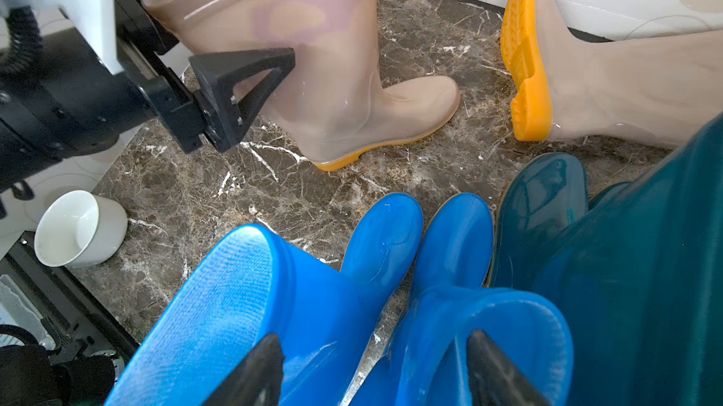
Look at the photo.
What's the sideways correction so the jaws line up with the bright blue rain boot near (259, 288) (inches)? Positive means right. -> -1.8
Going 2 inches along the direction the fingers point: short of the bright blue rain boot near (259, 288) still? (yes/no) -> no
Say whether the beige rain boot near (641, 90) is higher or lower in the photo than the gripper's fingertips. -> higher
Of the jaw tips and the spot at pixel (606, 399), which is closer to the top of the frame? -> the jaw tips
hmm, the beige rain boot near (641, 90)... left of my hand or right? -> right
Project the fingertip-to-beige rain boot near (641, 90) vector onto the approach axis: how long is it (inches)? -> 11.6
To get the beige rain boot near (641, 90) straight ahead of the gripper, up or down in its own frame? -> up
